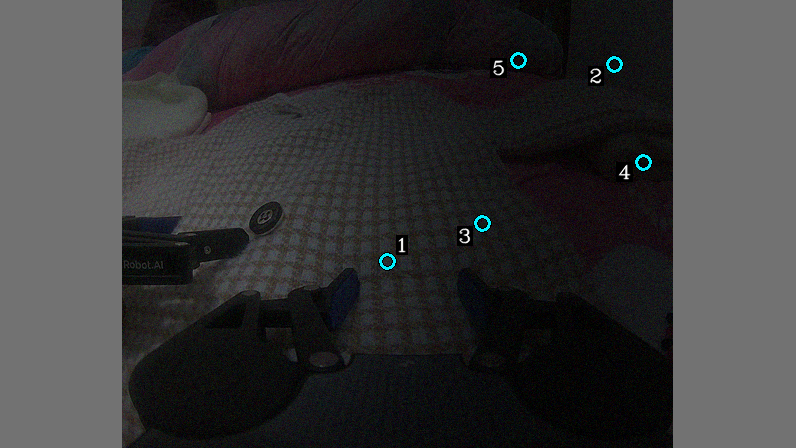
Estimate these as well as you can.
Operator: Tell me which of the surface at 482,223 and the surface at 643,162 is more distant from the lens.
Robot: The surface at 643,162, by depth.
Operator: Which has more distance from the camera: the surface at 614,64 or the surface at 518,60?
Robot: It would be the surface at 614,64.
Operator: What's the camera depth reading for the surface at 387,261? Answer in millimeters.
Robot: About 164 millimetres.
